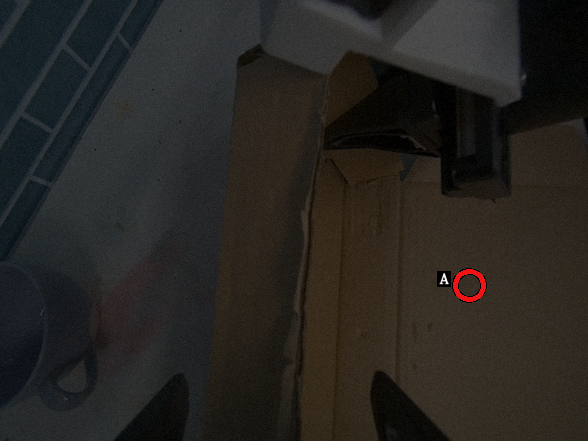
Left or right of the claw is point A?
right
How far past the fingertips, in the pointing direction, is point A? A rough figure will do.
about 12 centimeters
